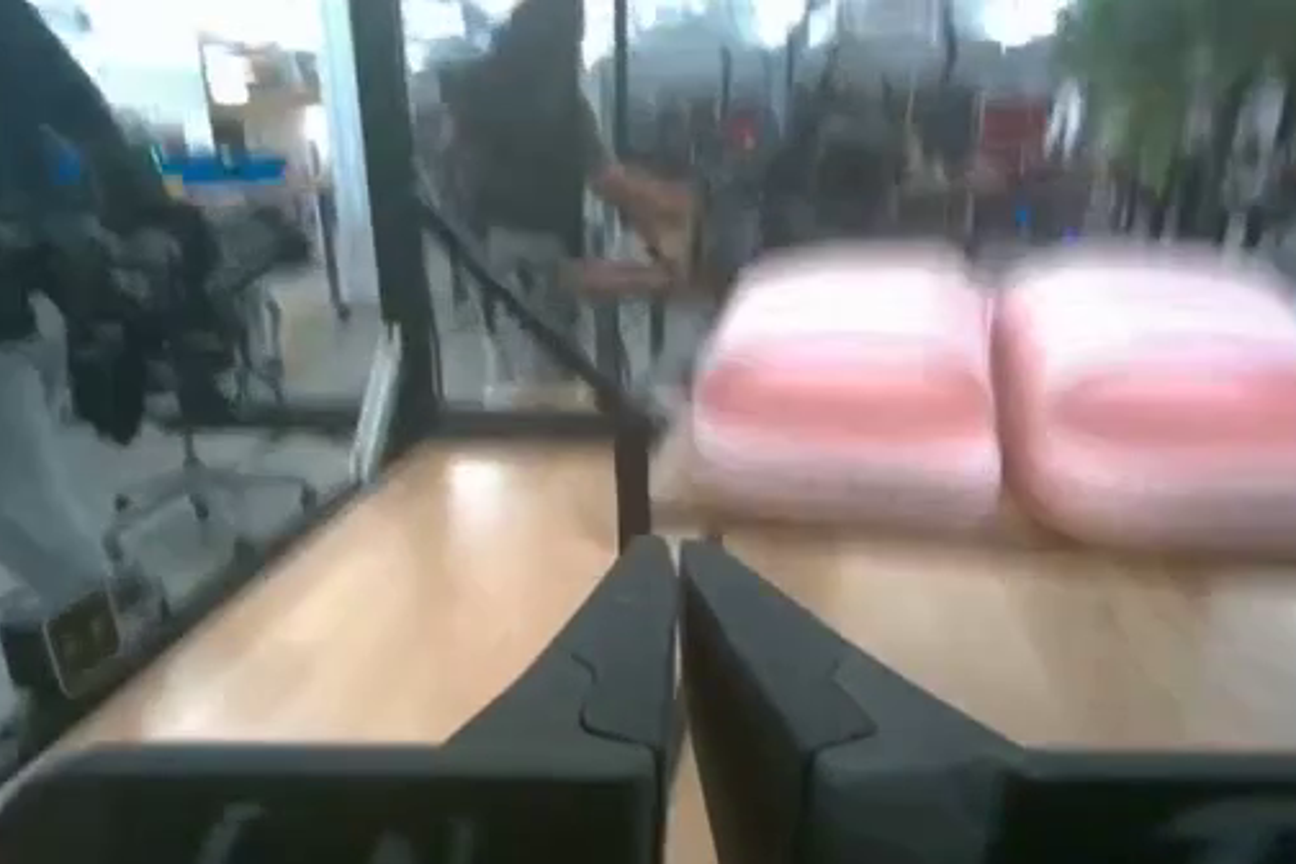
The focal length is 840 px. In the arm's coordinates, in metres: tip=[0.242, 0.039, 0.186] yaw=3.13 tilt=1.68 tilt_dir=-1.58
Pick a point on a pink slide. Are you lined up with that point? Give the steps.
Pink slide: at (1207, 420)
Going straight down, the gripper lands: below the picture
Error right in the picture ~ 0.168 m
Error up in the picture ~ 0.137 m
Picture right, in the arm's axes = (cos(yaw), sin(yaw)) = (cos(3.13), sin(3.13)) = (-1.000, 0.012)
Picture up, in the arm's axes = (-sin(yaw), cos(yaw)) = (-0.012, -1.000)
Move = error right * picture right + error up * picture up = 0.168 * (-1.000, 0.012) + 0.137 * (-0.012, -1.000) = (-0.170, -0.135) m
Target = tip + move = (0.242, 0.039) + (-0.170, -0.135) = (0.072, -0.096) m
Distance to move = sqrt((-0.170)**2 + (-0.135)**2) = 0.217 m
Lined up (within 0.02 m)? 0.217 >= 0.02, so no
